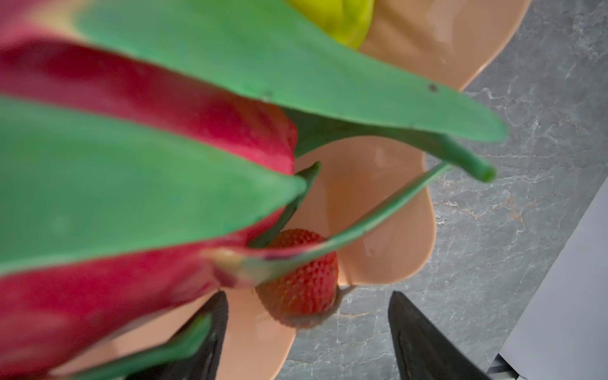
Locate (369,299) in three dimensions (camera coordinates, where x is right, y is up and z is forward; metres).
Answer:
(0.057, -0.100, 0.196)

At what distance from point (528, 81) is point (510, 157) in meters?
0.055

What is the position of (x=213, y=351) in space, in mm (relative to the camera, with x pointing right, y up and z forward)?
(-36, -61, 82)

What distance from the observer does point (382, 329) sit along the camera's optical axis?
8.47 inches

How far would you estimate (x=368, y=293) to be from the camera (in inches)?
7.62

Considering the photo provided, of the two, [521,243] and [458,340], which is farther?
[458,340]

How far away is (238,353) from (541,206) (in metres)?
0.289

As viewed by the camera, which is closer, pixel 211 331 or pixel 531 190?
pixel 211 331

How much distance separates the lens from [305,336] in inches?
7.62

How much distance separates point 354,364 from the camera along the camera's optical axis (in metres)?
0.223

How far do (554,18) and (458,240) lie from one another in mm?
168

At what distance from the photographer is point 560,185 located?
205mm

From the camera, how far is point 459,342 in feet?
0.840

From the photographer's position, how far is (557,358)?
27.3cm

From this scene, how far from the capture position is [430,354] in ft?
0.212

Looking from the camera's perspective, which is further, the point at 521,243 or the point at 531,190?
the point at 521,243

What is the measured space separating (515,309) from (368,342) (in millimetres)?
197
